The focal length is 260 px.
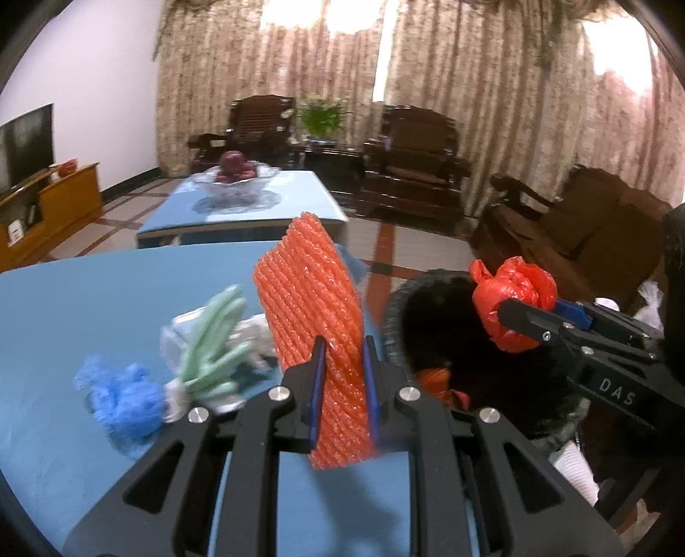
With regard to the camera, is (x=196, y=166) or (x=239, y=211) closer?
(x=239, y=211)

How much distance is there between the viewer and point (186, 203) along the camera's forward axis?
680 mm

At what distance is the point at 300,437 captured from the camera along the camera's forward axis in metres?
0.06

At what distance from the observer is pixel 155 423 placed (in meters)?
0.17

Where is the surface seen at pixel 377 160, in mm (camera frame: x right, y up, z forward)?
(260, 928, 1877)

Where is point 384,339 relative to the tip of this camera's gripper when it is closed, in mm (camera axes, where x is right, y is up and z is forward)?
(47, -34, 168)

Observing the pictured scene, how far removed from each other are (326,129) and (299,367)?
223.0cm

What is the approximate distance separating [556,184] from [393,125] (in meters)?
1.66

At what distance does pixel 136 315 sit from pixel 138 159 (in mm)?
3687

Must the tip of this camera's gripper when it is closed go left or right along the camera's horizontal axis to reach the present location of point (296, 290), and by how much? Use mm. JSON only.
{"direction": "left", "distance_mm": 26}

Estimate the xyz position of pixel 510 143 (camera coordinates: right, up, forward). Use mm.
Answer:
(1732, 1436, 2063)

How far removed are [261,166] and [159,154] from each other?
3459 mm

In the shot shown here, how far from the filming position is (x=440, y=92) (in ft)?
6.48

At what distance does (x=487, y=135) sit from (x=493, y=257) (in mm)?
1603

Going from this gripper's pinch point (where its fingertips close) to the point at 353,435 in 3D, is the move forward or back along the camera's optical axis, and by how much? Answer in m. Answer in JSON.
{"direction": "back", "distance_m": 0.021}

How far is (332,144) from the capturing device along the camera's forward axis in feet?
6.64

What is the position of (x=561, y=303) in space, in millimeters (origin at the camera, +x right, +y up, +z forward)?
(149, -15, 134)

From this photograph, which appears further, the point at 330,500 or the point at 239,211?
the point at 239,211

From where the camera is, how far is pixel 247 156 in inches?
82.24

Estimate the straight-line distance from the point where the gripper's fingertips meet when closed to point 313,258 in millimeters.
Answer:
51

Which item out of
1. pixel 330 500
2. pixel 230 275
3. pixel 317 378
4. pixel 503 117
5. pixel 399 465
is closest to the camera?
pixel 317 378

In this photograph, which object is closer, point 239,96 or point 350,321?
point 350,321

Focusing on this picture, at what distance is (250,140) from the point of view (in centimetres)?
187.9

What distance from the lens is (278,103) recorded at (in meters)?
2.17

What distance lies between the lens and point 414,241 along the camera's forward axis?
1.77 metres

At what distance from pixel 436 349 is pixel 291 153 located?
239.3 cm

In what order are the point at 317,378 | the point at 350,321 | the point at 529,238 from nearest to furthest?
the point at 317,378
the point at 350,321
the point at 529,238
